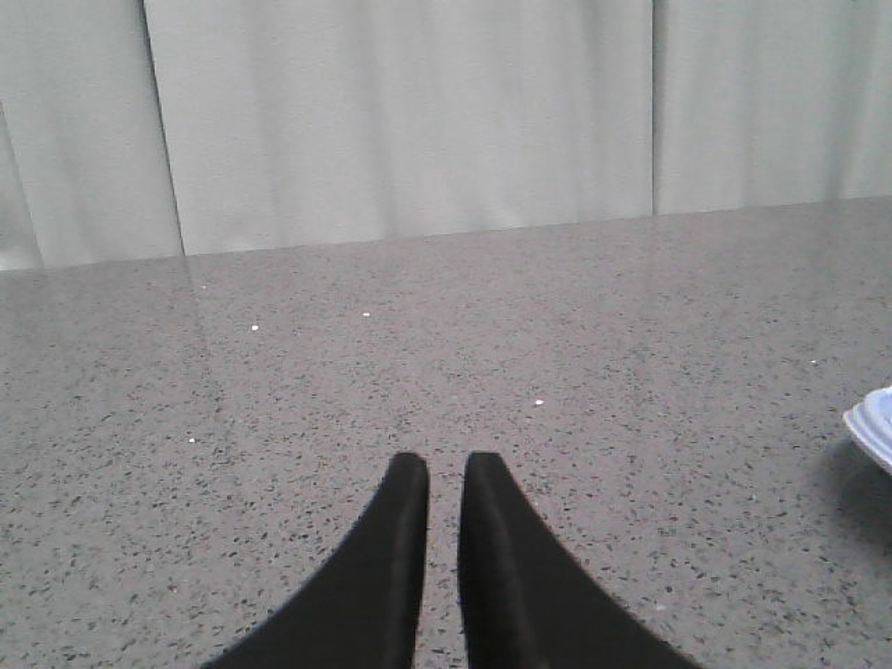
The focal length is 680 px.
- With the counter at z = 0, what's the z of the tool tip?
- 9.5 centimeters.
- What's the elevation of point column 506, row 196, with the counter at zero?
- 2.6 centimeters.
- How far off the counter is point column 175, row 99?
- 13.1 centimeters.
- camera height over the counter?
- 16.8 centimeters.
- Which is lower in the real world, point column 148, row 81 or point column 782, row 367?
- Point column 782, row 367.
